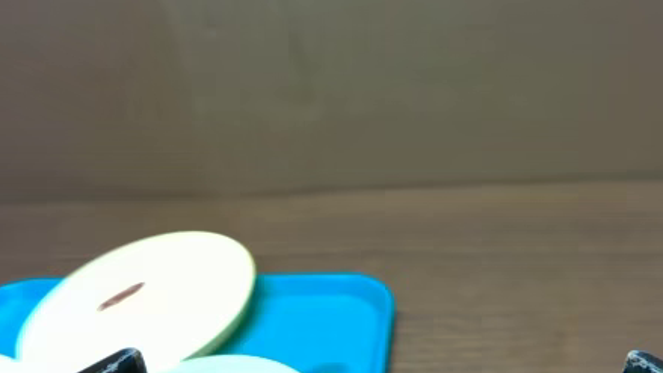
Operator: Checking: how far is the spot at (579, 323) from my camera right now, in inches?
Robot: about 13.6in
Operator: Range to the spot at (461, 230), in inches?
Robot: about 19.7in
Operator: Tell me how far it is between the spot at (154, 234) and the spot at (461, 230). [inches]
Robot: about 14.3in
